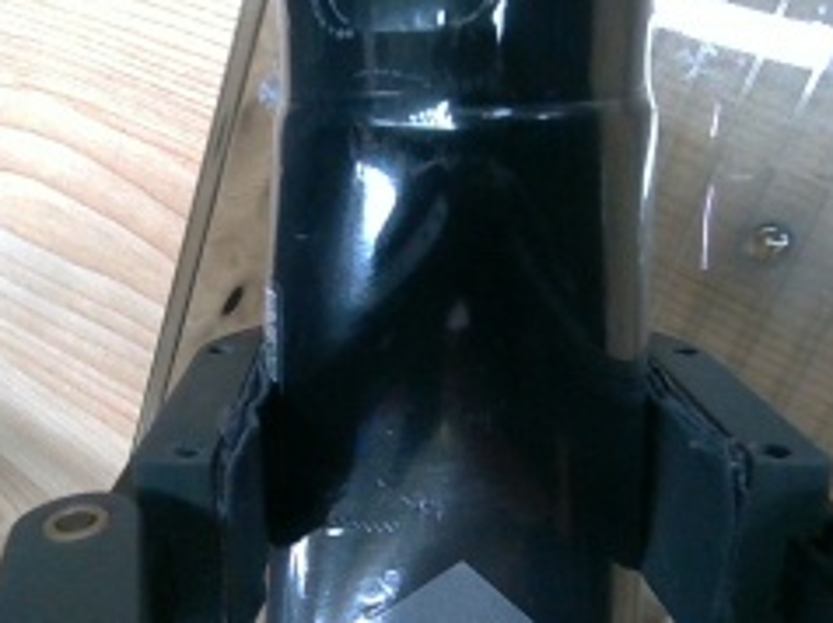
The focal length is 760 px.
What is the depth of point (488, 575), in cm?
7.9
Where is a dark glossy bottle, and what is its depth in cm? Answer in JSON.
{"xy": [467, 134], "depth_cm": 7.2}
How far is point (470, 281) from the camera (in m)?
0.07
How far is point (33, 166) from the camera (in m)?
0.23
